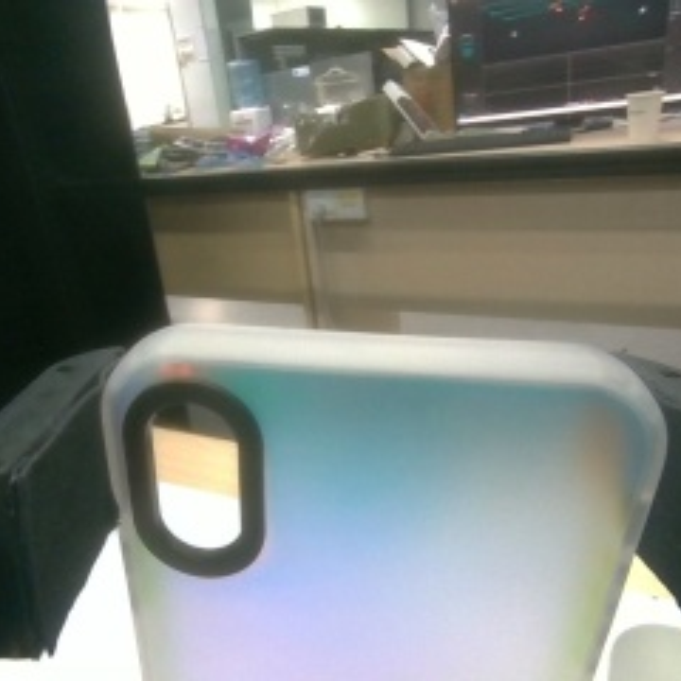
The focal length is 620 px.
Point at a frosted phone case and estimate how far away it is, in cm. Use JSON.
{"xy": [449, 466], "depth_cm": 7.9}
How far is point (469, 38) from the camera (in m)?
1.666
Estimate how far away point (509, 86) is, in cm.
167.7
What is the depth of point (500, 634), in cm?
8.7
